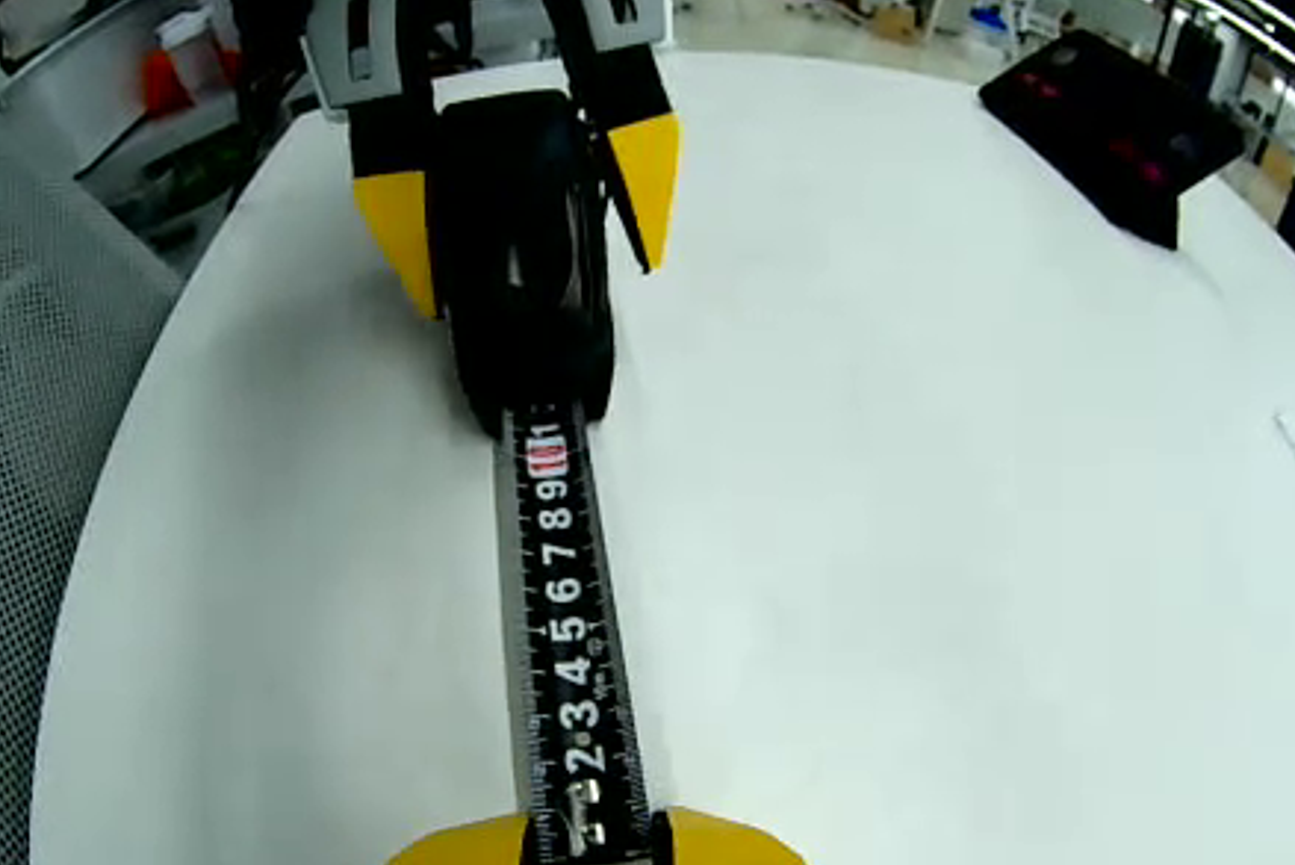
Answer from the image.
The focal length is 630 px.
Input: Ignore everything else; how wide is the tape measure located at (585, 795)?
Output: 2.4 centimeters
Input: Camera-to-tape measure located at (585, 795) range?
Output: 11.6 centimeters
